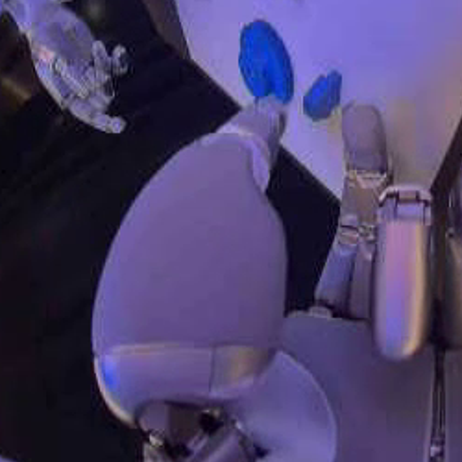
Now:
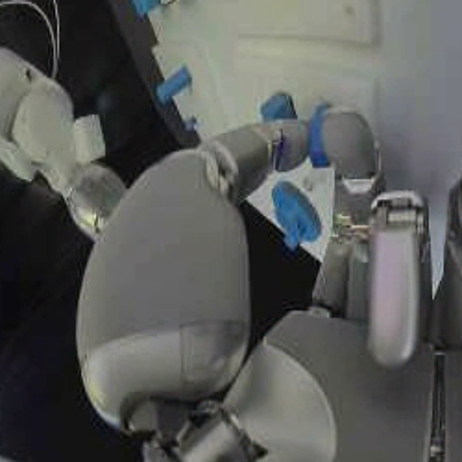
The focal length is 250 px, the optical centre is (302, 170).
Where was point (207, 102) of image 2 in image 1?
out of view
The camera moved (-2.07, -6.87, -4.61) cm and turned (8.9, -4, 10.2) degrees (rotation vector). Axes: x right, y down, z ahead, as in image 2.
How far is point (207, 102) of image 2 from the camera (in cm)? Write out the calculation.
Match in image 1: out of view, so can't triangulate
Depth ≈ 25.3 cm
